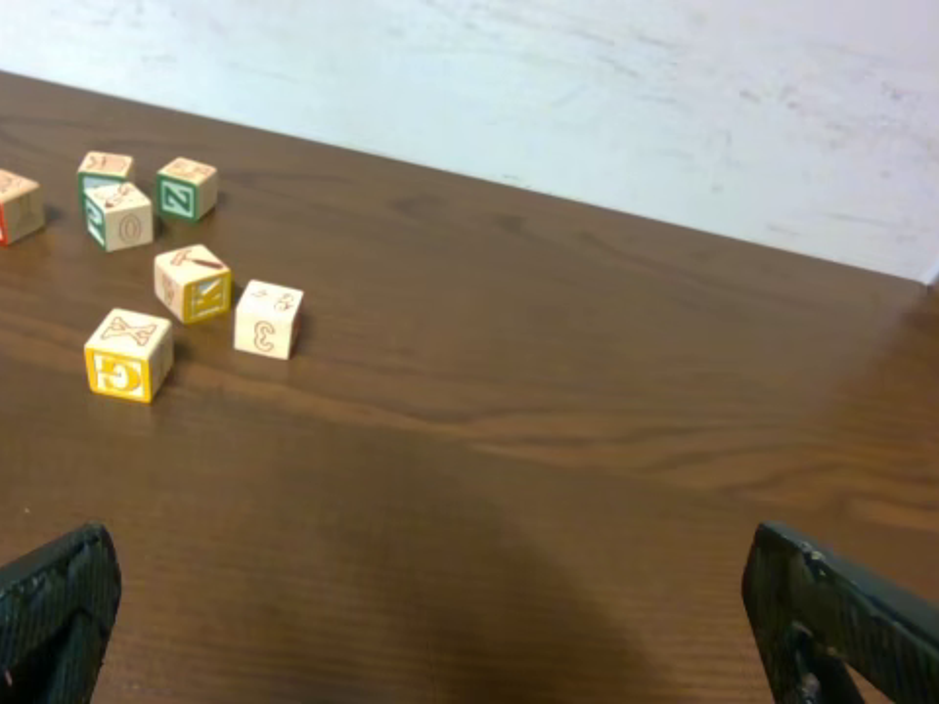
For alignment with the squared-up cube seen at (128, 351), is a left correction of the hand required?
Yes.

how far forward must the claw go to be level with the squared-up cube seen at (128, 351)
(in inches)
~7.5 in.

